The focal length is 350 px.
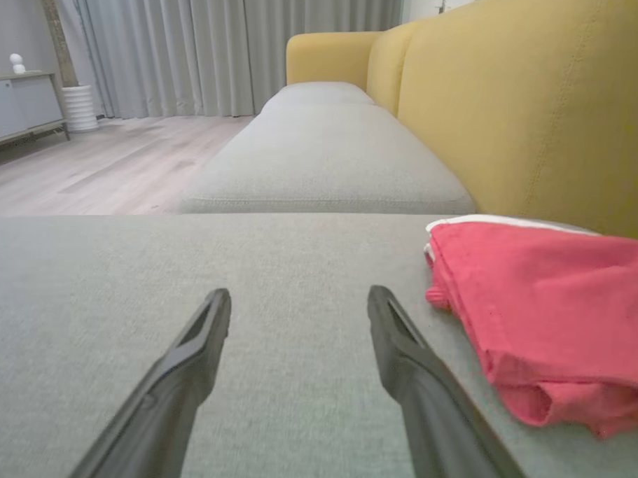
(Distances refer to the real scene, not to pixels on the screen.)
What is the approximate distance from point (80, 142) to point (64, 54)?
0.892m

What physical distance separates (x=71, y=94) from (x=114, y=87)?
0.810m

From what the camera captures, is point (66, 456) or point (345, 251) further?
point (345, 251)

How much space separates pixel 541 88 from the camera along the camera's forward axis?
53.5 cm

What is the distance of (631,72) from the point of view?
47.3 cm

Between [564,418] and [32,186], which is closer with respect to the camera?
[564,418]

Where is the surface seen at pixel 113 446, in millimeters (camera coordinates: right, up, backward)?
(-36, -37, -55)

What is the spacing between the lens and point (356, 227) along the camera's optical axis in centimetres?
40.7

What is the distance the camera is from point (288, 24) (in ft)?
10.974

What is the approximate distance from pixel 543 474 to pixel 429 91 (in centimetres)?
109.6

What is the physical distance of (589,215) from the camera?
1.839 feet

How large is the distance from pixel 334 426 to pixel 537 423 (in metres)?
0.107

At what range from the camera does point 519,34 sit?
59.5 cm

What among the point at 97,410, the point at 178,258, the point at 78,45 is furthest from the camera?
the point at 78,45

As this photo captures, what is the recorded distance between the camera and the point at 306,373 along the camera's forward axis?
0.208 meters

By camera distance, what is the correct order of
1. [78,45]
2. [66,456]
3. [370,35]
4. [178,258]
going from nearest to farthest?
1. [66,456]
2. [178,258]
3. [370,35]
4. [78,45]

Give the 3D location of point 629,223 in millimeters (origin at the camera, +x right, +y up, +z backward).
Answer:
(488, 24, -563)

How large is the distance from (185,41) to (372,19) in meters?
1.762

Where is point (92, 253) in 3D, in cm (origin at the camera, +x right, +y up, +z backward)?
(-22.7, -1.4, -33.0)

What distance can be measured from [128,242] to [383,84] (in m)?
1.802

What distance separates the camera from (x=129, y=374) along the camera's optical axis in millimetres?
201

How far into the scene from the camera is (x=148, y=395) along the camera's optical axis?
0.066 m

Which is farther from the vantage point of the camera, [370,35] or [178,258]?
[370,35]
